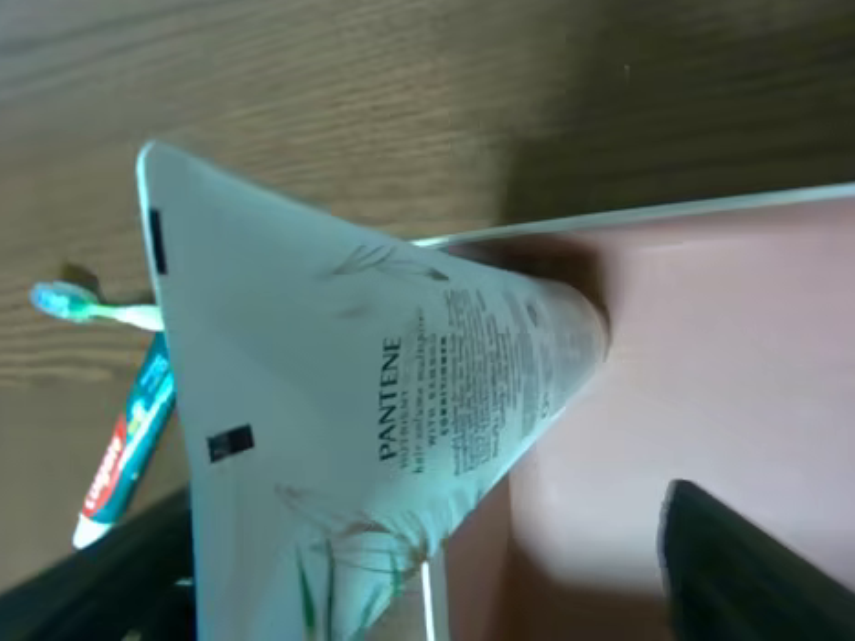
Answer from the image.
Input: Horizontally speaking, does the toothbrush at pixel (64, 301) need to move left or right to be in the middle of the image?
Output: right
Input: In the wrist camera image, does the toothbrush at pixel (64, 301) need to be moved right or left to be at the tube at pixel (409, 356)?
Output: right
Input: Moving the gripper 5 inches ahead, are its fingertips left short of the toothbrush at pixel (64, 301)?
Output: yes
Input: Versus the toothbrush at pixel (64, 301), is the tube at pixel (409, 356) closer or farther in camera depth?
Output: closer
